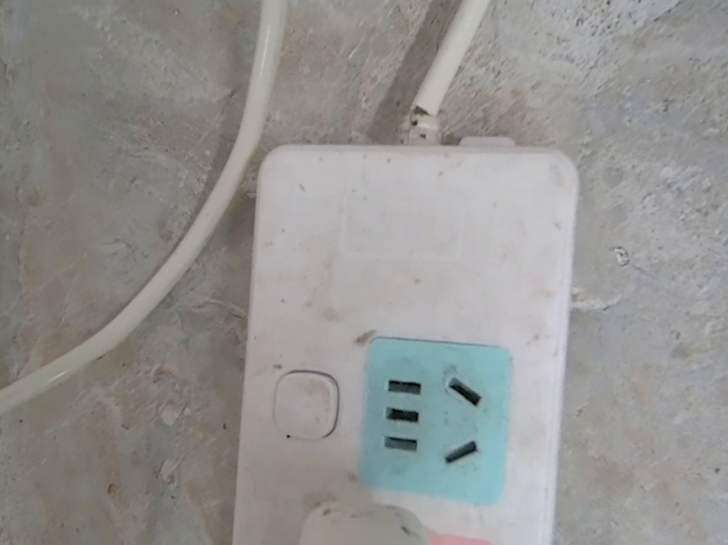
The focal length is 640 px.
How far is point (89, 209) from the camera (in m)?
0.205
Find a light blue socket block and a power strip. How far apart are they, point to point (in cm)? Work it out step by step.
Light blue socket block: pixel (431, 469), depth ≈ 15.1 cm
Power strip: pixel (412, 262), depth ≈ 15.3 cm
Gap in the image plane ≈ 4.6 cm
Depth gap = 15.3 - 15.1 = 0.2 cm
Distance = √(gap in the image plane² + depth gap²) = √(4.6² + 0.2²) = 4.6 cm
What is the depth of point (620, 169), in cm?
16.8
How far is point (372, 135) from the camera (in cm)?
18.3
